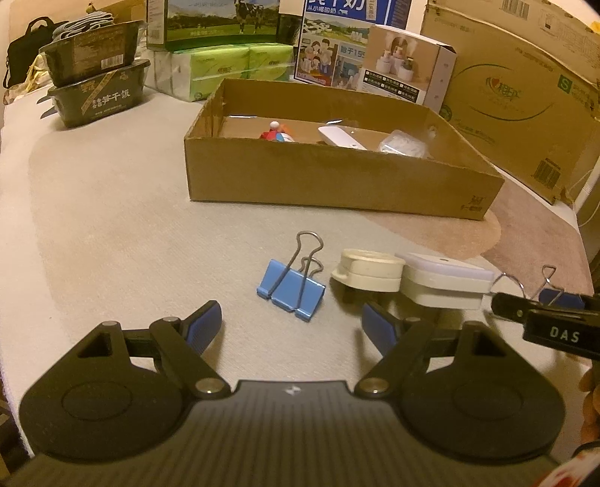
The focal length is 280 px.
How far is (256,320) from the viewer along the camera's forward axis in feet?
0.558

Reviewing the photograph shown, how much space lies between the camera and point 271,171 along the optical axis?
224mm

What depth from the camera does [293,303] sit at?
17.5 centimetres

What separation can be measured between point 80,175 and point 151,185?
0.111 metres

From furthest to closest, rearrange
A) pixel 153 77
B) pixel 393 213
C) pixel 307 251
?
1. pixel 153 77
2. pixel 393 213
3. pixel 307 251

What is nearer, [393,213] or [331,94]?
[393,213]

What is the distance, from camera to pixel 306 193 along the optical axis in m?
0.243

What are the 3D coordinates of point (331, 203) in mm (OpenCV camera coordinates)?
(35, -31, 254)

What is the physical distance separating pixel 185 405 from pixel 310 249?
0.174 m

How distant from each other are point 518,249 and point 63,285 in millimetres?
465

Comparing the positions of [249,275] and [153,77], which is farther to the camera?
[153,77]

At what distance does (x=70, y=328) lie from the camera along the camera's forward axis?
0.138m

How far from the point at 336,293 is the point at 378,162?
11.4cm

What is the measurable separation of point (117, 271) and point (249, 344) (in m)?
0.113

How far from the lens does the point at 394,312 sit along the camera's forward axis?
0.185 m

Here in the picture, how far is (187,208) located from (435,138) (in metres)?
0.368

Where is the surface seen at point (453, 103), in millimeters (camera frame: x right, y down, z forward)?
(320, -267, 445)

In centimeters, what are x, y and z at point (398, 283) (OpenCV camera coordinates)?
(6.4, 2.8, 16.2)

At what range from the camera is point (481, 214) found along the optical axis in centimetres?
28.1

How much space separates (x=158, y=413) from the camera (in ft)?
0.152

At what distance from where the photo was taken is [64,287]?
6.20 inches

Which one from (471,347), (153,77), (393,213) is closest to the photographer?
(471,347)

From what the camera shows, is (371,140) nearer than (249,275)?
No
